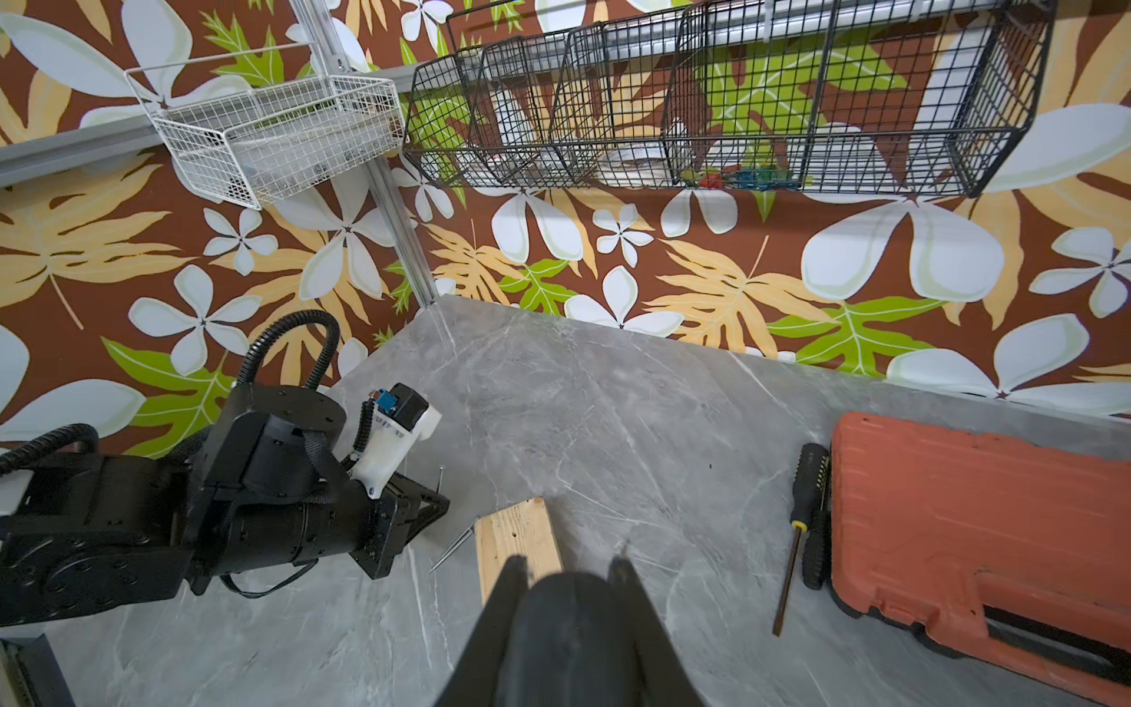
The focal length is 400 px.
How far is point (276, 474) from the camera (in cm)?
26.8
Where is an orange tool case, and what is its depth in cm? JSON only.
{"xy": [984, 541], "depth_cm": 31.7}
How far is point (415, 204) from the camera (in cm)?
79.5
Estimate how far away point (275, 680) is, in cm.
38.4
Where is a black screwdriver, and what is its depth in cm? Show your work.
Position in the image: (810, 477)
Opposite edges: (772, 631), (819, 445)
Span in pixels = sqrt((819 - 772)^2 + (631 - 445)^2) = 192 px
Actual span: about 18.4 cm
Distance = focal length * actual span / span in pixels = 400 * 18.4 / 192 = 38.3 cm
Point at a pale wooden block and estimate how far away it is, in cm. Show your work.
Position in the image: (516, 531)
Opposite edges: (478, 562), (553, 532)
Span in pixels = sqrt((553 - 478)^2 + (562 - 532)^2) = 81 px
Actual span: about 7.8 cm
Distance = focal length * actual span / span in pixels = 400 * 7.8 / 81 = 38.5 cm
